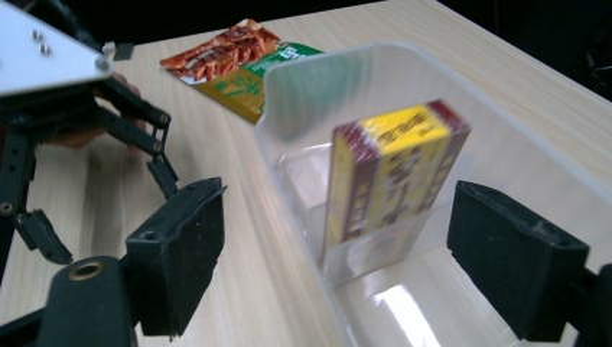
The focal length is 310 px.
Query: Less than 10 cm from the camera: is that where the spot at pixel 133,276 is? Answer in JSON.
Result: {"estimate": true}
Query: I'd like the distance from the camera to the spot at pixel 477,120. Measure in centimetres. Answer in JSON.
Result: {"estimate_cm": 21.8}
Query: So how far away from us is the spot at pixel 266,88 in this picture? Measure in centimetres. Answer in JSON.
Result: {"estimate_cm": 24.8}
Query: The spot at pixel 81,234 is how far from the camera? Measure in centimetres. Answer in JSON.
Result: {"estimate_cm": 24.9}
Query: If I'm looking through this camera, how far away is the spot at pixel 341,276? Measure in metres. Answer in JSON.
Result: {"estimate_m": 0.206}
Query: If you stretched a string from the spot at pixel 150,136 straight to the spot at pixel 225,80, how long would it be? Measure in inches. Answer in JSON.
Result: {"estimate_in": 6.8}
